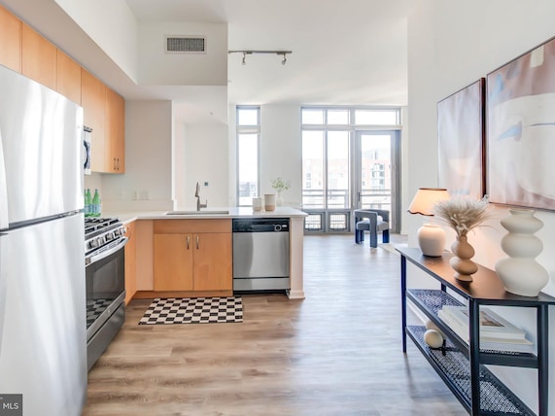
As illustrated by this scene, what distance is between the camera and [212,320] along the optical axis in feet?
9.55

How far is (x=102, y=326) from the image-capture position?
223 centimetres

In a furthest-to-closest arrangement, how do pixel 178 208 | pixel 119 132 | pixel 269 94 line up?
pixel 269 94 > pixel 178 208 > pixel 119 132

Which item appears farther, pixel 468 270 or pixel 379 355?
pixel 379 355

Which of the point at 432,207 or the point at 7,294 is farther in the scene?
the point at 432,207

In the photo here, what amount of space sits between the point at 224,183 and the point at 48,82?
351cm

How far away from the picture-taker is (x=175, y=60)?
3.35 meters

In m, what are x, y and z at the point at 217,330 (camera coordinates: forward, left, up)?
(2.70, 0.50, -1.01)

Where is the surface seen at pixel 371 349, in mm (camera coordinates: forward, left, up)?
(2412, -682, -1027)

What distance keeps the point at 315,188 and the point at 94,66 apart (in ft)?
19.0

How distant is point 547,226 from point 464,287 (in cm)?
45

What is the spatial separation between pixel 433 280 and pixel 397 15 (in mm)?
2571

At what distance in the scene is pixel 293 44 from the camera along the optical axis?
13.1 feet

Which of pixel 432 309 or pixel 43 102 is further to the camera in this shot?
pixel 432 309

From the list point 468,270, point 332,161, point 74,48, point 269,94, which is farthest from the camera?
point 332,161

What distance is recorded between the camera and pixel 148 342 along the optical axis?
8.12 feet

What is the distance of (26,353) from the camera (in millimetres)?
1203

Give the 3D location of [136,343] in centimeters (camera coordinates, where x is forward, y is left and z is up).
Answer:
(246, 107, -103)

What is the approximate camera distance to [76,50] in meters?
2.49

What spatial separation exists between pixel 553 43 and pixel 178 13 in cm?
296

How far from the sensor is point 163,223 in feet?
11.2

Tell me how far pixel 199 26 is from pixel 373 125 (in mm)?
5522

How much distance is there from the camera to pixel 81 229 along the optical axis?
5.54 feet
